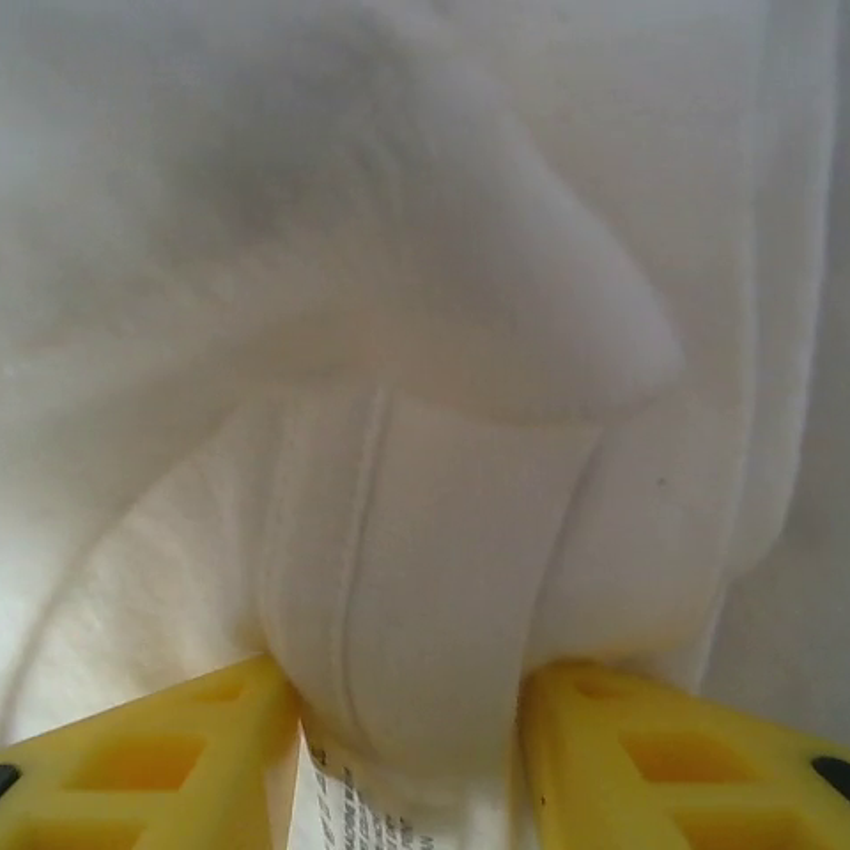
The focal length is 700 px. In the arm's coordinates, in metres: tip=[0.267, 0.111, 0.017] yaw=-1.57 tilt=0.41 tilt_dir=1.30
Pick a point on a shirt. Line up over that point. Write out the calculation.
Shirt: at (406, 532)
Where the gripper would land: (408, 689)
Gap right in the image ≈ 0.002 m
Gap up in the image ≈ 0.027 m
Image right, in the arm's axes = (cos(yaw), sin(yaw)) = (cos(-1.57), sin(-1.57)) = (0.001, -1.000)
Image up, in the arm's axes = (-sin(yaw), cos(yaw)) = (1.000, 0.001)
Move = gap right × image right + gap up × image up = 0.002 × (0.001, -1.000) + 0.027 × (1.000, 0.001) = (0.027, -0.002) m
New position = tip + move = (0.267, 0.111) + (0.027, -0.002) = (0.294, 0.109) m
Length of the move = √(0.027² + (-0.002)²) = 0.027 m
Lined up to begin with (within 0.02 m)? 0.027 ≥ 0.02, so no
